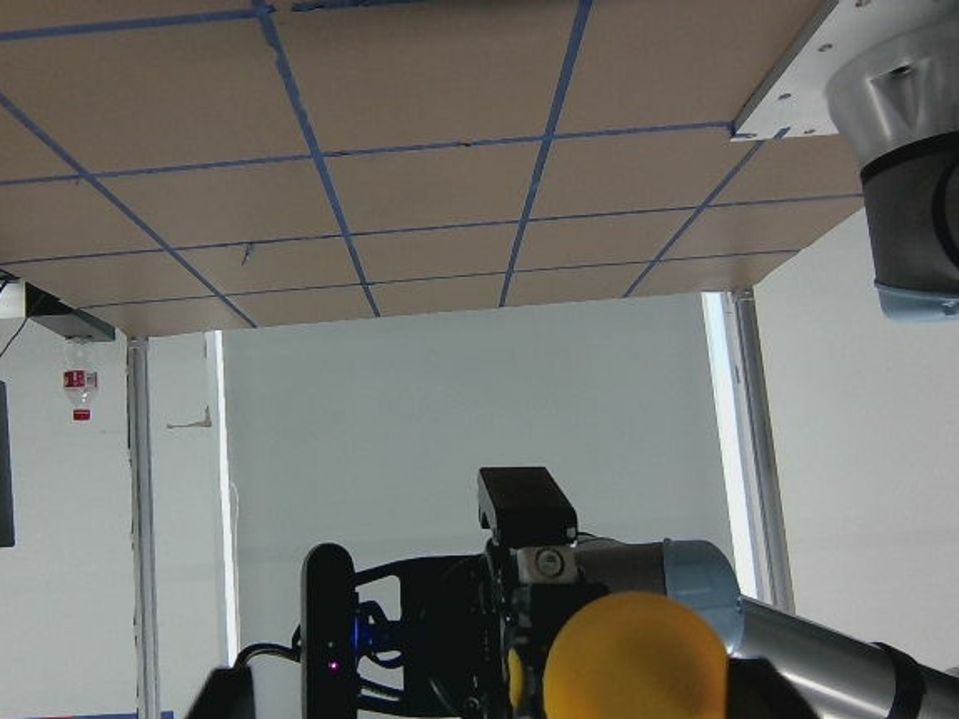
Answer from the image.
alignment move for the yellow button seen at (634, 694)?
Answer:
2.9 cm right and 0.0 cm down, roughly.
